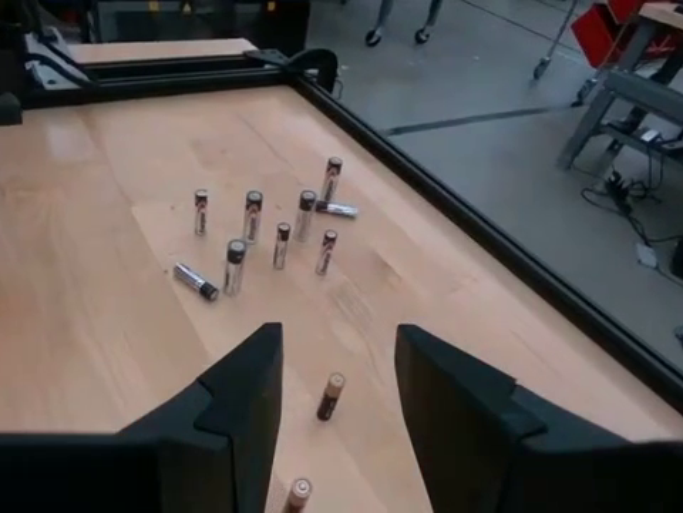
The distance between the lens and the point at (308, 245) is 42.6 centimeters.
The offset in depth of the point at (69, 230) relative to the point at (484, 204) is -181.0 centimeters.
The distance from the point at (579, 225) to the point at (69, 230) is 228.7 centimeters.
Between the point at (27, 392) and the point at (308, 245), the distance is 24.6 centimeters.
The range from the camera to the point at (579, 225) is 223.3 centimeters.
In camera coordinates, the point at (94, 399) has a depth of 27.3 centimeters.
